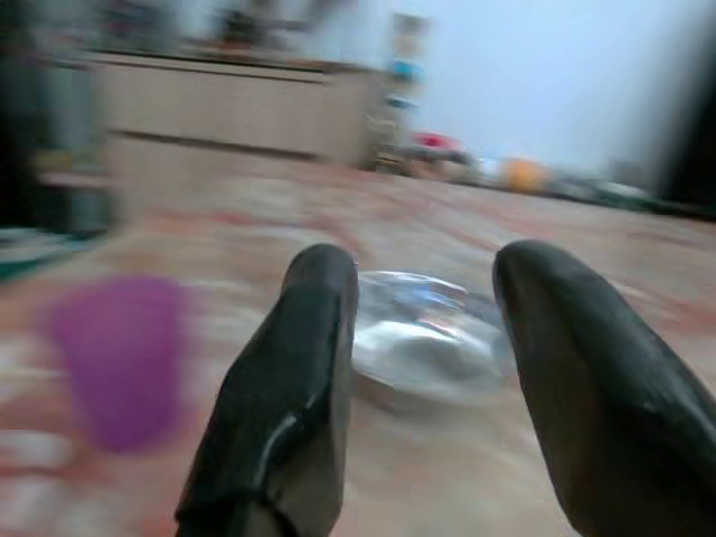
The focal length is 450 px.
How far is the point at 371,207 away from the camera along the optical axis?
843mm

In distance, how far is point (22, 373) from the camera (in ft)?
1.068

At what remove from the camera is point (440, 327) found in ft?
1.228

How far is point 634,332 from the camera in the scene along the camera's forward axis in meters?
0.068

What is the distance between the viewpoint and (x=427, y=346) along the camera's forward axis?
36.9 centimetres

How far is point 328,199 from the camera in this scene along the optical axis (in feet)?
2.810

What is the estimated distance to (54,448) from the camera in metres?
0.270

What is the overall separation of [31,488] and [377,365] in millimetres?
228

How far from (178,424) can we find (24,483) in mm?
82

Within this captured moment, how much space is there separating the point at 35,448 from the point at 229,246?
14.03 inches

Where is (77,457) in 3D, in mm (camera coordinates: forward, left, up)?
(266, 164, -113)

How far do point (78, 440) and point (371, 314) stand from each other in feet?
0.730

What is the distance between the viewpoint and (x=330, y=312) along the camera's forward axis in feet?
0.232

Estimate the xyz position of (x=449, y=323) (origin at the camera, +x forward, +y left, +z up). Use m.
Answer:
(0.372, -0.077, -0.048)

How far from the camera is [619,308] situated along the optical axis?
0.071 m

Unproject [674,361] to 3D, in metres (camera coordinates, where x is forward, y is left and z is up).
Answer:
(0.068, -0.049, -0.015)

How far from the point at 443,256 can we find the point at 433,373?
30.9 cm
